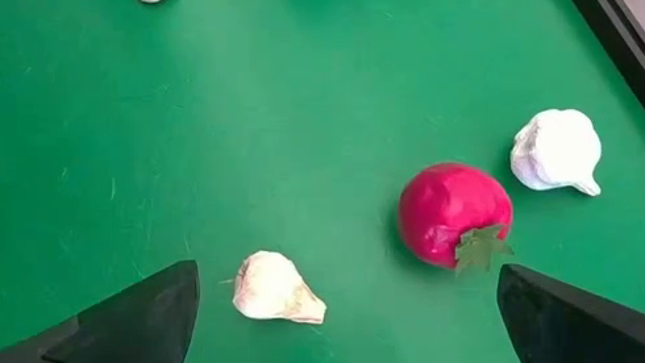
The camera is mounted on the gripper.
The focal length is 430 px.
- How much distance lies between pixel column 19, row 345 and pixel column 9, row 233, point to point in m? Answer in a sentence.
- I'd say 0.300 m.
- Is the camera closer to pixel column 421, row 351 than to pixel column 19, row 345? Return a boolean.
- False
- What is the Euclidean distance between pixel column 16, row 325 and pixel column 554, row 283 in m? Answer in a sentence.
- It comes to 0.329 m.
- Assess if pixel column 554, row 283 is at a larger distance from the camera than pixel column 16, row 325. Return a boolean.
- False
